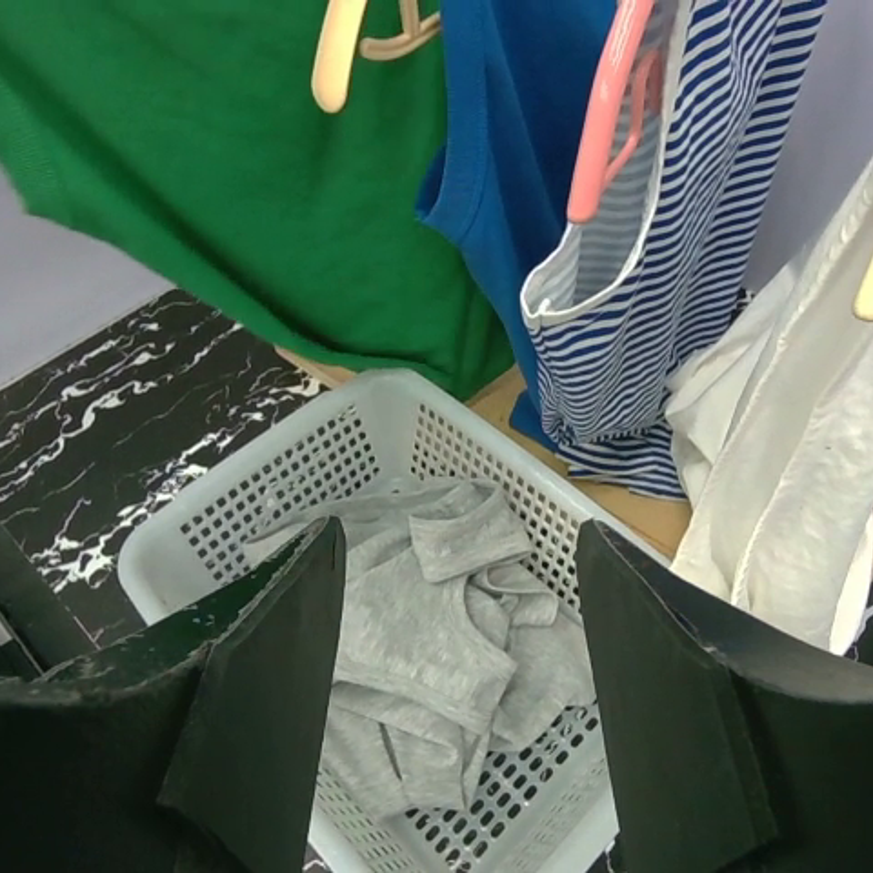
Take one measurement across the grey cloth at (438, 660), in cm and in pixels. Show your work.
Real span ≈ 22.3 cm
Endpoints: (378, 495), (480, 772)
Span in pixels = √((480 - 378)² + (772 - 495)²) = 295 px
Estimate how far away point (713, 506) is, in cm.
34.6
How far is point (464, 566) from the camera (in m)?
0.497
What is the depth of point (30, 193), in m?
0.340
